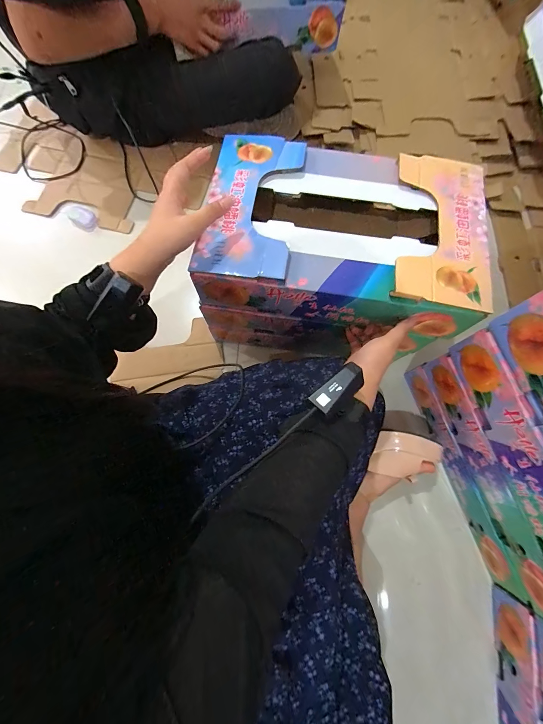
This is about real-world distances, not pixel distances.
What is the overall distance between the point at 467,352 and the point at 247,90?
0.79 m

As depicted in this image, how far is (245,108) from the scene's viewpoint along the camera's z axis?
0.75 meters

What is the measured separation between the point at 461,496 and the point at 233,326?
54.3 cm

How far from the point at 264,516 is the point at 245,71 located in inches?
35.76

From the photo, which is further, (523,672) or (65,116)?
(65,116)

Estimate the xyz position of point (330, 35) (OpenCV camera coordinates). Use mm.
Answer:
(143, -787, 693)

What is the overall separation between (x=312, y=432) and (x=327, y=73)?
3.474ft

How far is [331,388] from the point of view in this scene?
32.1 cm

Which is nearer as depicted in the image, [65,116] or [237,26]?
[237,26]

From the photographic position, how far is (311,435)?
322 mm

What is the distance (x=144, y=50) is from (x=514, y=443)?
1.00m

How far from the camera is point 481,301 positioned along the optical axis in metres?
0.38

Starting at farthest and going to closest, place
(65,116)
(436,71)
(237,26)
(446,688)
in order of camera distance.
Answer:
(436,71)
(65,116)
(237,26)
(446,688)

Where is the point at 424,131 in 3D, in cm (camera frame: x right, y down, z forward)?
(41.2, -61.8, 78.0)

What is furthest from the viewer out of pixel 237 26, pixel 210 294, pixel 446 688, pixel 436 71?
pixel 436 71

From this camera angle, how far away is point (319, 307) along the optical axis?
0.42m

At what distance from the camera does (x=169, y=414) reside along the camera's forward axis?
44.5cm

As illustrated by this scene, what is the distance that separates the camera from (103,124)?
759 mm

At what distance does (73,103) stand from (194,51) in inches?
13.15

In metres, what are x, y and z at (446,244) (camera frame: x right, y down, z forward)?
(0.237, -0.160, 0.397)

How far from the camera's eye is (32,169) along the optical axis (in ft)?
2.53

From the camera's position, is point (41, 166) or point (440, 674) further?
point (41, 166)

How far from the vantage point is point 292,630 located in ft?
1.09
